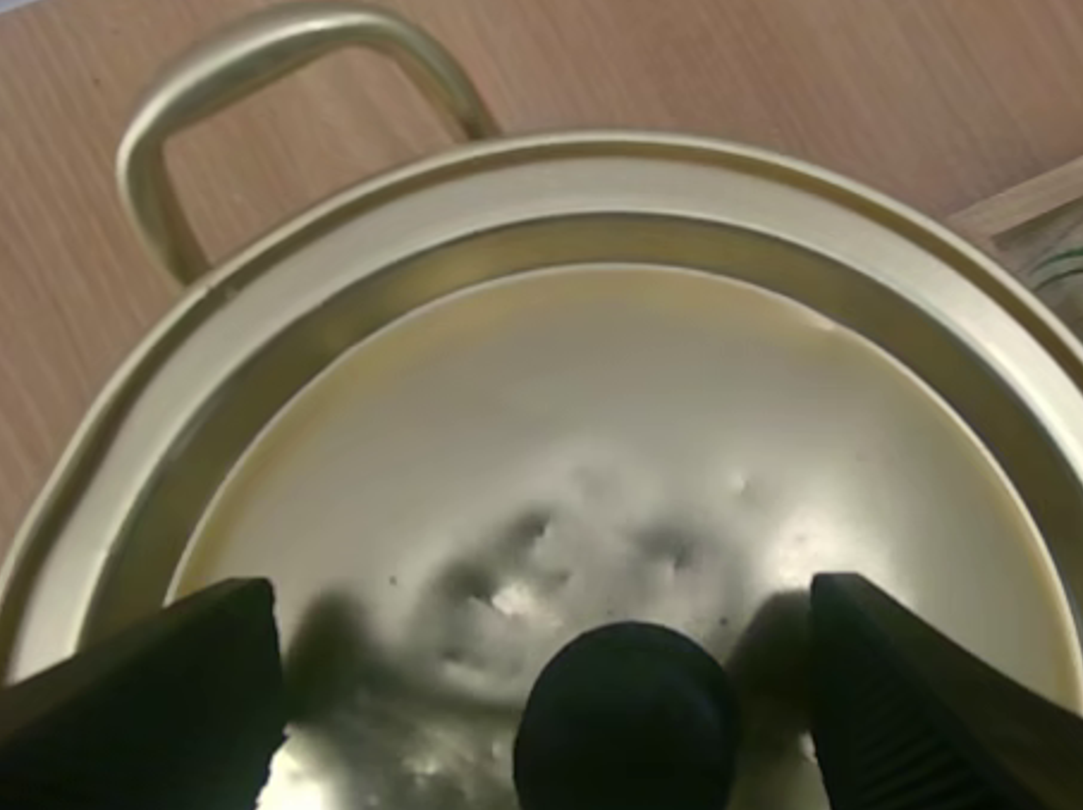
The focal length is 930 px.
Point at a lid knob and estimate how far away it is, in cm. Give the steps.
Pixel: (629, 749)
Endpoints: (517, 728), (735, 772)
Span in the image = sqrt((735 - 517)**2 + (772 - 728)**2) = 222 px
True span ~ 2.6 cm
Distance from the camera = focal length * true span / span in the image = 930 * 2.6 / 222 = 10.9 cm
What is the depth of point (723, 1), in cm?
23.3
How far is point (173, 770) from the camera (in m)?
0.09
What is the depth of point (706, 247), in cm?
14.0
